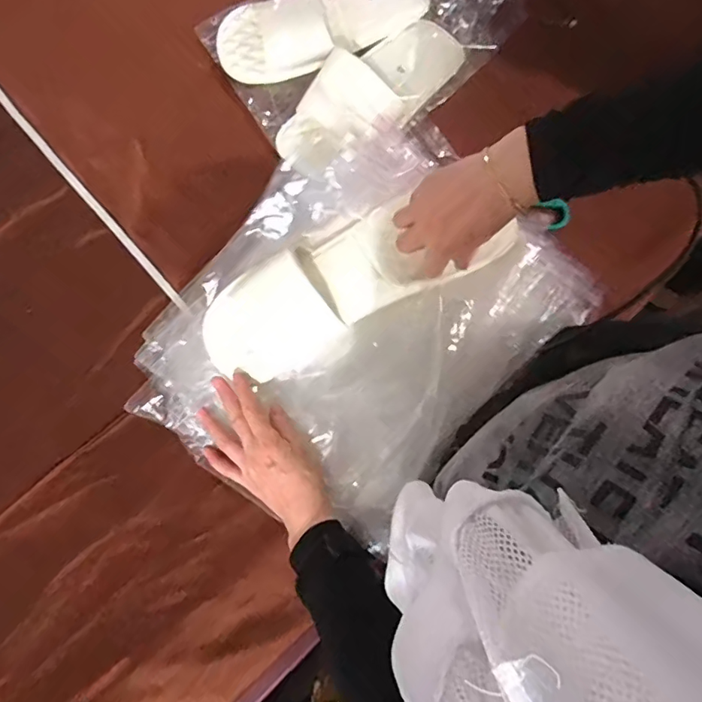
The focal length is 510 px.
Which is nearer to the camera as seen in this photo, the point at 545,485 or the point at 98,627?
the point at 545,485

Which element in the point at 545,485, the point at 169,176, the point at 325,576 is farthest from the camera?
the point at 169,176

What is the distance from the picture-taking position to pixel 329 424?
1.792ft

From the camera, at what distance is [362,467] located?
0.53 metres

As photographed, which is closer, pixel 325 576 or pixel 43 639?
pixel 325 576

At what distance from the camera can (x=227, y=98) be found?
63.9 cm

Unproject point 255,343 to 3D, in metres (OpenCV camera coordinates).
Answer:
(-0.105, -0.008, 0.554)

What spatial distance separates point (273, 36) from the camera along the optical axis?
62.3cm

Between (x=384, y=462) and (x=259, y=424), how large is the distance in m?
0.14

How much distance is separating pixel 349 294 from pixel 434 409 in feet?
0.50

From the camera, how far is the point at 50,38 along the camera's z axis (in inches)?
25.16

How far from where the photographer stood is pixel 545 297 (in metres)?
0.56

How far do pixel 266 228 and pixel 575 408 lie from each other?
0.38 metres

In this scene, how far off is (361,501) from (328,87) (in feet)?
1.55

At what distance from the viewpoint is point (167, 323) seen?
0.57m

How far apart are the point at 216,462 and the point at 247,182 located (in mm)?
341

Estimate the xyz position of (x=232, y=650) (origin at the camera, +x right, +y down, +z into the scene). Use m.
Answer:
(-0.117, 0.296, 0.510)

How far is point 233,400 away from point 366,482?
0.16 metres

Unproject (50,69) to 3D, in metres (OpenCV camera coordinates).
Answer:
(-0.387, -0.363, 0.633)

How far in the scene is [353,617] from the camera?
43.4 centimetres

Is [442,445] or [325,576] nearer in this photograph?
[325,576]

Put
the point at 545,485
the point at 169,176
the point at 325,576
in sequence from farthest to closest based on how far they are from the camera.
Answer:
the point at 169,176, the point at 325,576, the point at 545,485

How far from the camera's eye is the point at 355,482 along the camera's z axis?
0.53m
